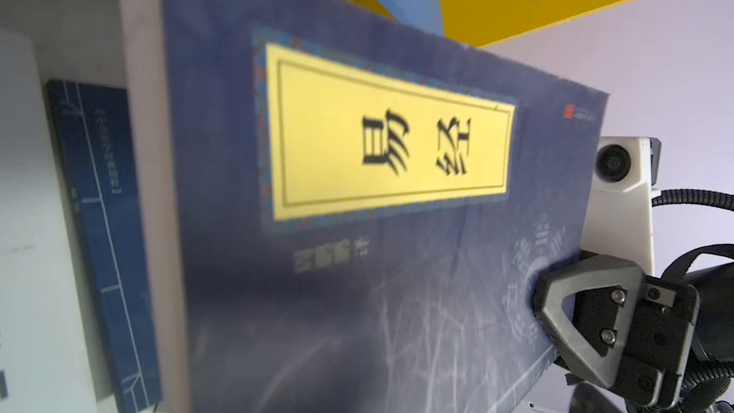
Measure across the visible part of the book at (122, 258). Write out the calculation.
Physical size ≈ 18.6 cm
Edge pixels: (84, 84), (155, 403)
Size in pixels = √((155 − 84)² + (403 − 84)²) = 327 px
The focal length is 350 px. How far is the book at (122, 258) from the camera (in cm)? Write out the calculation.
Distance from the camera = focal length × physical size ÷ size in pixels = 350 × 18.6 ÷ 327 = 19.9 cm
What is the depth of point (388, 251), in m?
0.085
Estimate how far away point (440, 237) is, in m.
0.100
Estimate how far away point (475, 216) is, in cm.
11.2
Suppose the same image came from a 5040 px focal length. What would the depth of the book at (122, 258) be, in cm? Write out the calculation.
Distance from the camera = focal length × physical size ÷ size in pixels = 5040 × 18.6 ÷ 327 = 286.7 cm
